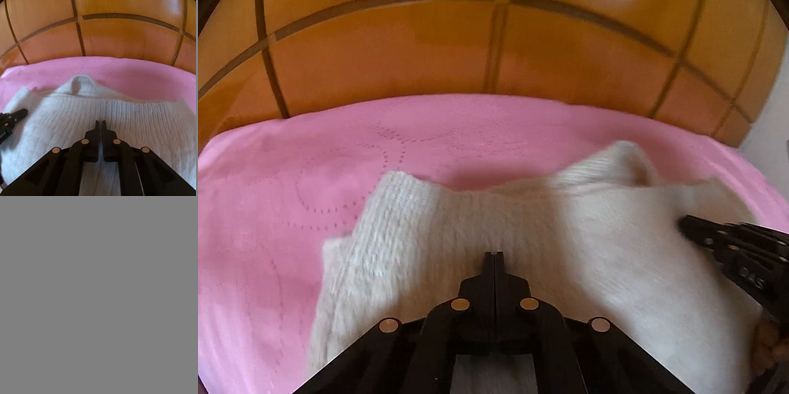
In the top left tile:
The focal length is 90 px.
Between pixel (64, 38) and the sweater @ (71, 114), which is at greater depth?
Pixel (64, 38).

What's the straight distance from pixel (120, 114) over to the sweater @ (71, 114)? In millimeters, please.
Around 81 mm.

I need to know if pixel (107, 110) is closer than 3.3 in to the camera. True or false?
False.

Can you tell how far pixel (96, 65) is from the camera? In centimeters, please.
Around 29.4 cm.

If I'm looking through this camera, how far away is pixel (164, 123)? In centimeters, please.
Around 12.5 cm.

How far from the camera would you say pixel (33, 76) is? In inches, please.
Around 12.0 in.

